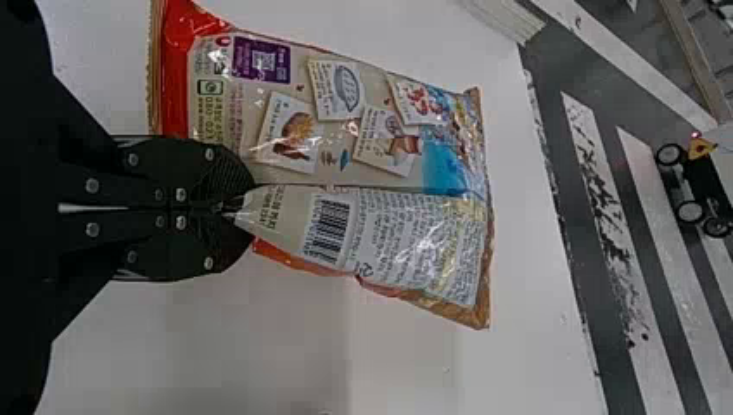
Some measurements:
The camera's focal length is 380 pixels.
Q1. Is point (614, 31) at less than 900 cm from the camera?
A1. Yes

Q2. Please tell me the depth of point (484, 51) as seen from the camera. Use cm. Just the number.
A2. 53.9

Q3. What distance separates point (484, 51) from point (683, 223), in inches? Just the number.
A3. 132.6

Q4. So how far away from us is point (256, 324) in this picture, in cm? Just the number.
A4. 23.8

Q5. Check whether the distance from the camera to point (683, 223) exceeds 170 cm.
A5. Yes

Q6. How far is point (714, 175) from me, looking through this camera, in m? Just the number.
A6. 2.803

